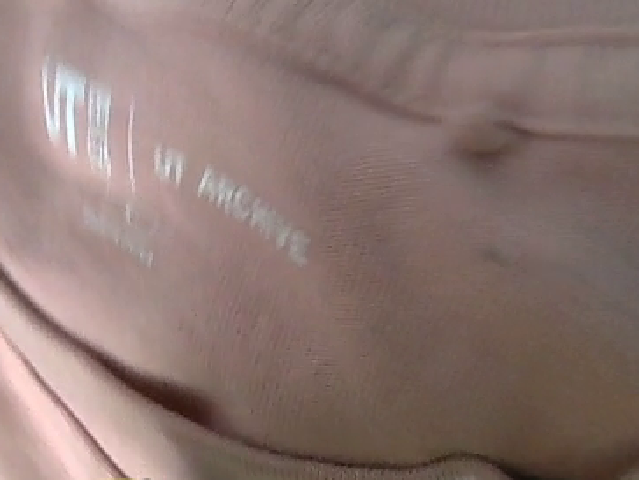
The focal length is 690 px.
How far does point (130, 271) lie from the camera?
0.371ft

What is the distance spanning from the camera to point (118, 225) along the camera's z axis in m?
0.112

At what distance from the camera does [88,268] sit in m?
0.118

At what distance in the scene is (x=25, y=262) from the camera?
12.7 centimetres

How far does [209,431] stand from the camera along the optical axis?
0.359 feet

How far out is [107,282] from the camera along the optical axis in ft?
0.381

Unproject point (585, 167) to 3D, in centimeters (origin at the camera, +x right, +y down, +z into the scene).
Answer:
(3.1, -0.8, 8.0)

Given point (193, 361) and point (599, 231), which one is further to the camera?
point (193, 361)

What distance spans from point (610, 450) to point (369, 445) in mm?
33

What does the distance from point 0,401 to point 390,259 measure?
96 millimetres

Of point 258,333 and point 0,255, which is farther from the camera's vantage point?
point 0,255

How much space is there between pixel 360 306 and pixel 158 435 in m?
0.043

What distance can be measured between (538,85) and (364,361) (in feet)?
0.138

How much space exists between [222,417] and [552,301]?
55mm

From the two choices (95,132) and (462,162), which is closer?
(462,162)

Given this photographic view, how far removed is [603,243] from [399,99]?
3.0cm

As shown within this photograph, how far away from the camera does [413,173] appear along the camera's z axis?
0.288 feet

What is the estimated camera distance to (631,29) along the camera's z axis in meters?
0.076

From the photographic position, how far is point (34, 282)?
0.126 meters

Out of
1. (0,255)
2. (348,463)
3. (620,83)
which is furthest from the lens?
(0,255)

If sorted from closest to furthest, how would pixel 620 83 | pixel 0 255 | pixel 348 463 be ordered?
pixel 620 83, pixel 348 463, pixel 0 255

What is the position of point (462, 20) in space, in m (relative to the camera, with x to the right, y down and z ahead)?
(0.017, -0.026, 0.084)

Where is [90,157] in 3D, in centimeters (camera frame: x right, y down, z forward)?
(-3.7, -1.3, 11.2)
